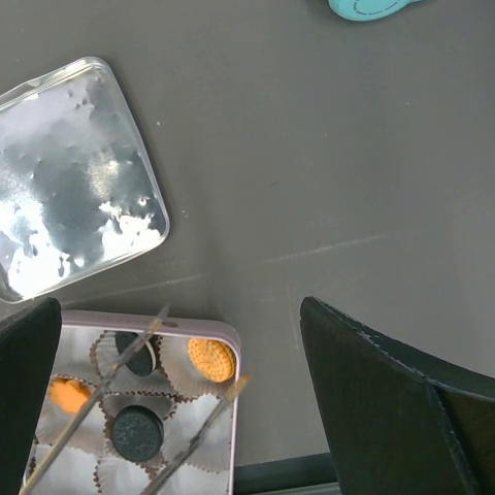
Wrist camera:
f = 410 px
To shift the view from the lid at column 51, row 172 toward the black round cookie at column 138, row 432, should the camera pan right or left?
(A) left (B) right
(B) right
Working leftmost-first in the camera view, which should be grasped before the other, the black round cookie at column 138, row 432 or the lid at column 51, row 172?
(A) the lid (B) the black round cookie
(A) the lid
